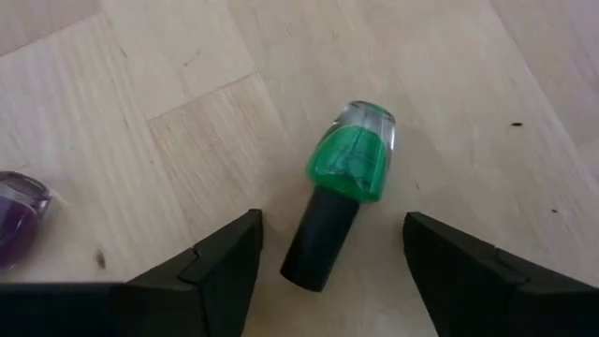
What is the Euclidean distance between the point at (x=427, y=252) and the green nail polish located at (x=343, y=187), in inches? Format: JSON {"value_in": 1.2}
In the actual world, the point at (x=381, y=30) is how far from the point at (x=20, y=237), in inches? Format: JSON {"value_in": 5.7}
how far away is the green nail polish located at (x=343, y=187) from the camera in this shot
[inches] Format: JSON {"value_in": 3.7}
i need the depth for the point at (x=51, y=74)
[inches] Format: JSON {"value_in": 4.6}
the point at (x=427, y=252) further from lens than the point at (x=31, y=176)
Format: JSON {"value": false}
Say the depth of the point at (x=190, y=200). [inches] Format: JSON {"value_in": 4.3}
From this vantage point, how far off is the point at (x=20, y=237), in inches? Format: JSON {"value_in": 4.0}
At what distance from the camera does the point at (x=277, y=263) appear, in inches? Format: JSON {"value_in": 4.1}
